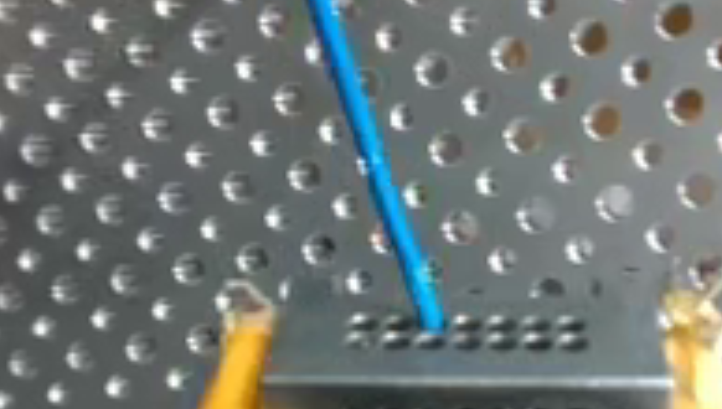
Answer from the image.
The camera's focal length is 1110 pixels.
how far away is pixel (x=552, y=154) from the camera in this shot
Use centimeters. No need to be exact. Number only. 27
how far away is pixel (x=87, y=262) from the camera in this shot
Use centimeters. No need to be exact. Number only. 32
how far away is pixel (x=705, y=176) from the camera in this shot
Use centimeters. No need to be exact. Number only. 26
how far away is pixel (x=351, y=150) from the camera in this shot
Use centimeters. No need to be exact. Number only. 29
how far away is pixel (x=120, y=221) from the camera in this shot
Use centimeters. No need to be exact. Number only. 32
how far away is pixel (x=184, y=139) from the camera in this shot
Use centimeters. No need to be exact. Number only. 31
